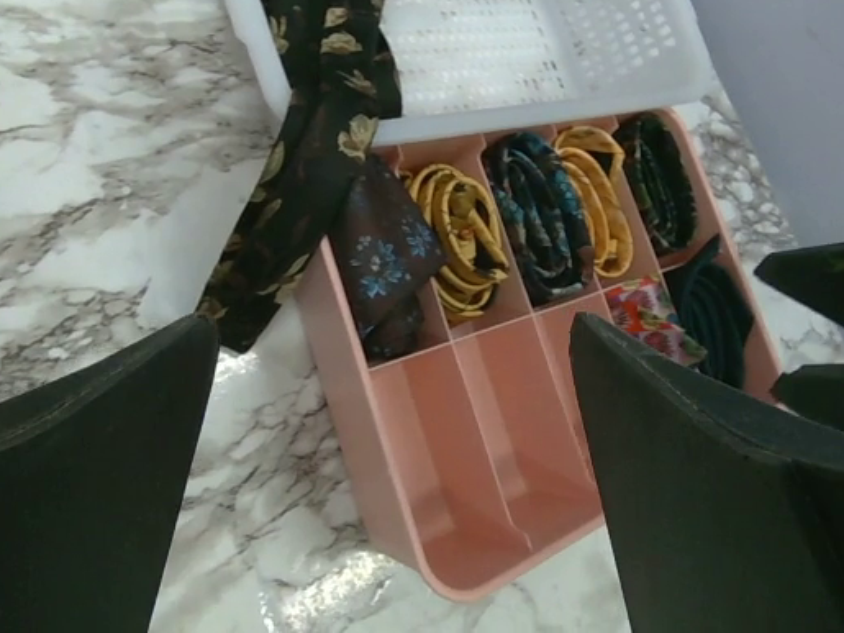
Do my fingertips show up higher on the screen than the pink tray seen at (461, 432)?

Yes

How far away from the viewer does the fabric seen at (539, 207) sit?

About 422 mm

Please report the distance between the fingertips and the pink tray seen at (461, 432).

About 230 mm

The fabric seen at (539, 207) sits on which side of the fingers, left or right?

Right

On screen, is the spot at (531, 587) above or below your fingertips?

Below

